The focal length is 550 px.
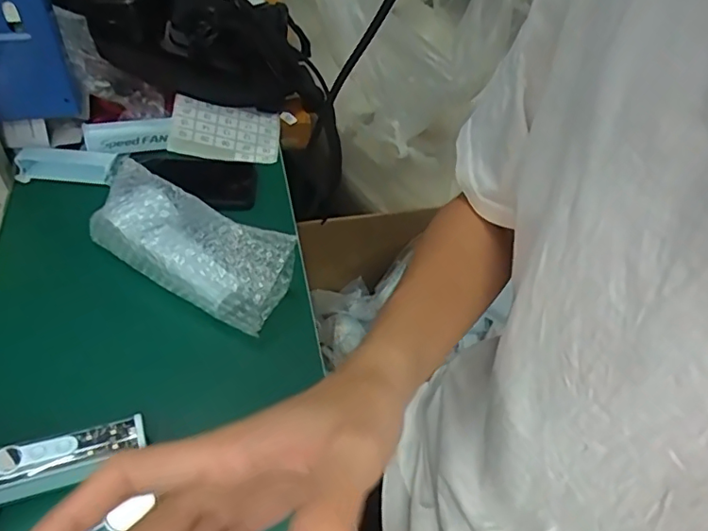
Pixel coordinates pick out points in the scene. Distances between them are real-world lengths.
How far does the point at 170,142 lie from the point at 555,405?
521 millimetres

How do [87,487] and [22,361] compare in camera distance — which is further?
[22,361]

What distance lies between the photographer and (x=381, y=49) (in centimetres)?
89.0

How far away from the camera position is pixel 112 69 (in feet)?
1.984

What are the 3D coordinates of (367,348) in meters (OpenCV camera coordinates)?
(0.007, 0.042, 0.281)

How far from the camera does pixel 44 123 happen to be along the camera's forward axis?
23.31 inches

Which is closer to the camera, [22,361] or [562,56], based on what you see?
[562,56]

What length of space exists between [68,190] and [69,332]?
161 millimetres

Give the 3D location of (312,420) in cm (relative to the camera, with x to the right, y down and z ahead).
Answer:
(-1.7, 6.3, 22.4)

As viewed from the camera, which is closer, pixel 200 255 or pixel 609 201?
pixel 609 201

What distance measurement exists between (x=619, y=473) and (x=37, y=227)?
57.0cm

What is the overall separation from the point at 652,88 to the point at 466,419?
0.304 meters

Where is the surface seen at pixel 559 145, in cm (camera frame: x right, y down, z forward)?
(11.5, -6.7, 30.7)

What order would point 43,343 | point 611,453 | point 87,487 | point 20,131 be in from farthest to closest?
point 20,131 > point 43,343 > point 611,453 > point 87,487

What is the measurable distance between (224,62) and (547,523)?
57.1cm

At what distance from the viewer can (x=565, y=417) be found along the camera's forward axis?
29.4 cm

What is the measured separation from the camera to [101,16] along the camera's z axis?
57.8 cm

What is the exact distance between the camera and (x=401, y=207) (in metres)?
1.295

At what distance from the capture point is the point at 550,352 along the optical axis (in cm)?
29.7

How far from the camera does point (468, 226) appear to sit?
1.301ft

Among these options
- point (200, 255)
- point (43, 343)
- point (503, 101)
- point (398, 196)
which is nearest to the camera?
point (503, 101)

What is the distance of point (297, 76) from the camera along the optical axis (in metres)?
0.739

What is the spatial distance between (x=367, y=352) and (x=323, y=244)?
764 millimetres
